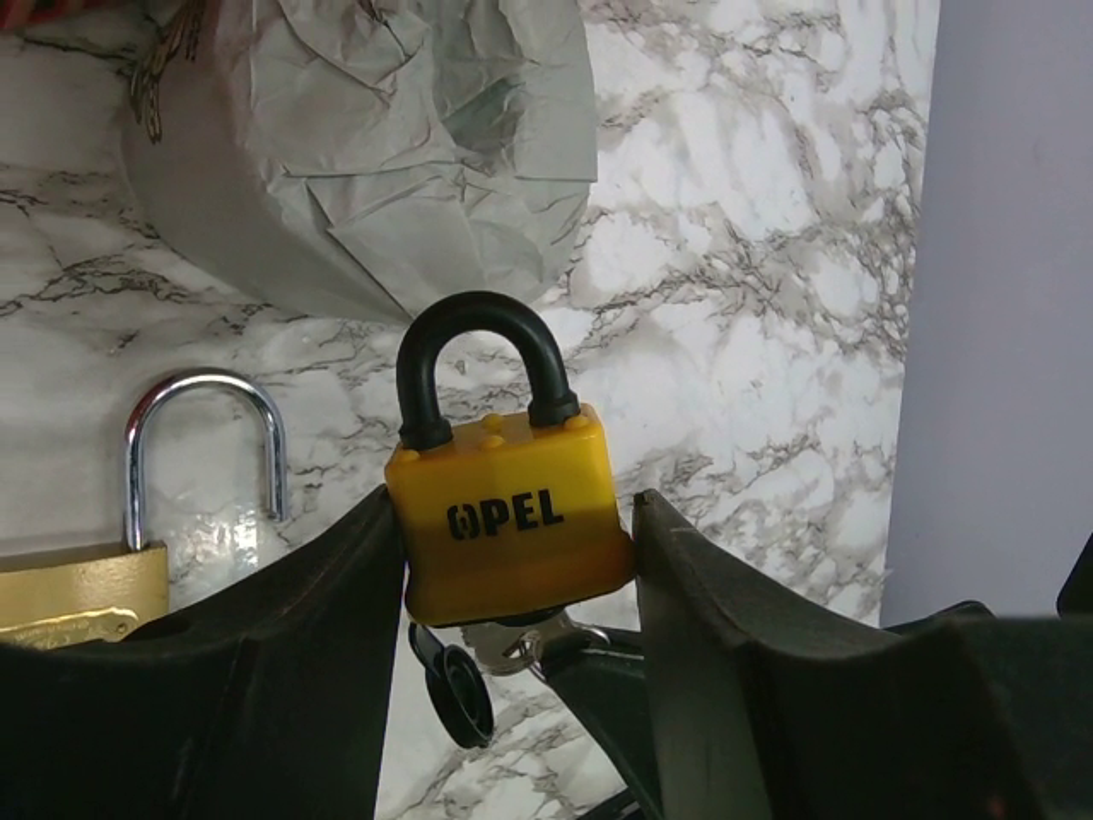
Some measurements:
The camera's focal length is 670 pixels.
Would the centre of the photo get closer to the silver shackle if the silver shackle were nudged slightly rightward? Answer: Yes
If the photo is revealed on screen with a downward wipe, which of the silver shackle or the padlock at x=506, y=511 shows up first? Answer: The silver shackle
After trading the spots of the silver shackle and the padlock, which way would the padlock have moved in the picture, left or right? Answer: Left
